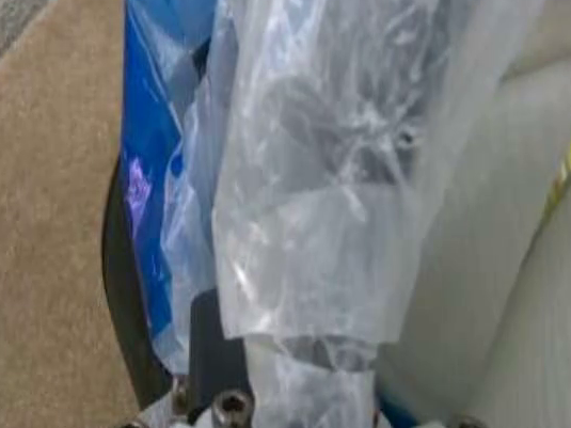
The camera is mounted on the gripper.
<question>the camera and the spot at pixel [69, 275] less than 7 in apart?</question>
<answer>Nope.</answer>
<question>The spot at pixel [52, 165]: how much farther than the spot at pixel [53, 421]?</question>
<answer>Around 4.1 in.</answer>
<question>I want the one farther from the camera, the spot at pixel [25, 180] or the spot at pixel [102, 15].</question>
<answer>The spot at pixel [102, 15].</answer>
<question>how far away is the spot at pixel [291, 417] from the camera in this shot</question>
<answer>Around 3.6 in.</answer>
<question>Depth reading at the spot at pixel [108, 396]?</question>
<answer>Around 15.9 in.</answer>
